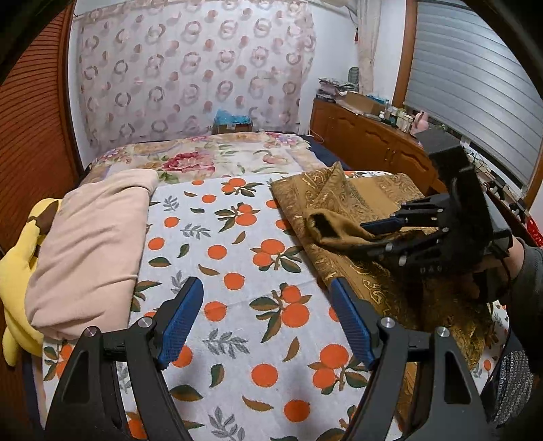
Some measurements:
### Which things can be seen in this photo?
There is a bed with a printed sheet, a beige pillow, a brown patterned cloth, a yellow plush-like item, a wooden cabinet, a curtain, window blinds and a black gripper.

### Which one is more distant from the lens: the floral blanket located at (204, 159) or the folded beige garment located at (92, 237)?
the floral blanket

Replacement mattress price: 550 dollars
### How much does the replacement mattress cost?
The replacement mattress costs 550 dollars.

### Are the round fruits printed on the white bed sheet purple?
No, they are orange.

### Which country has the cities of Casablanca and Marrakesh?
Morocco

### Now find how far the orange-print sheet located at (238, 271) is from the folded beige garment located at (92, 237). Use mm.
170 millimeters

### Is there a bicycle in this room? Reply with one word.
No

